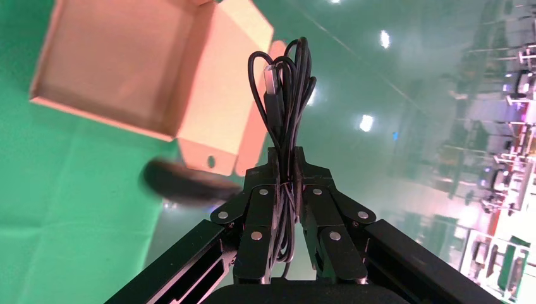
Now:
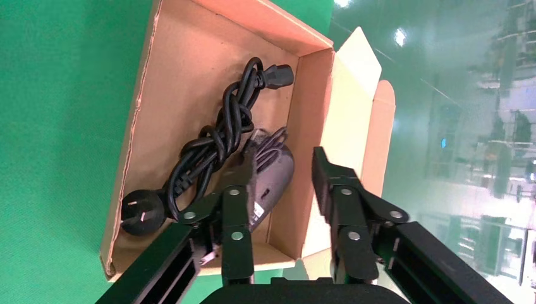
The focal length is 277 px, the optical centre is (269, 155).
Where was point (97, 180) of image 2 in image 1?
[24, 64]
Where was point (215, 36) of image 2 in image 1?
out of view
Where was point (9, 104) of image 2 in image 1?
out of view
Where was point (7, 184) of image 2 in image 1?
out of view
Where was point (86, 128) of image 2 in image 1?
[18, 29]
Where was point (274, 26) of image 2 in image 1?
out of view
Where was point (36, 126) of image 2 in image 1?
out of view
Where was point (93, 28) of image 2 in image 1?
out of view
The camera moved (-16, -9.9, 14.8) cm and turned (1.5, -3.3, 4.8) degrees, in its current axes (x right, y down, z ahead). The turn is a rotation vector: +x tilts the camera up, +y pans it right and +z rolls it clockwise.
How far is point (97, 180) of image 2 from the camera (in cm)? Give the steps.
In image 1: (24, 64)
Lens distortion: small
Corrected for the turn = (24, 64) rotated by (-1.5, 3.3, -4.8) degrees = (47, 95)
Parallax in y = 95 − 180 = -85 px
Pixels from centre = 95 − 155 = -60 px
Depth = (focal length × move down − pixels from centre × move ahead) ÷ parallax = (277 × (-9.9) − (-60) × 14.8) ÷ (-85) = (-2742.3 − (-888)) ÷ (-85) = -1854.3 ÷ (-85) = 21.8 cm
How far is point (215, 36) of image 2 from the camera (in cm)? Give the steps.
In image 1: out of view, so can't triangulate
Estimated depth ≈ 27.1 cm
